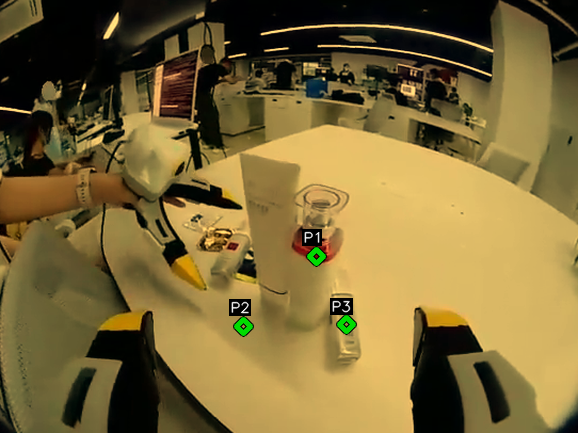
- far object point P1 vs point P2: point P2
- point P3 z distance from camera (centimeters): 22
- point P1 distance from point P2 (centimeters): 14
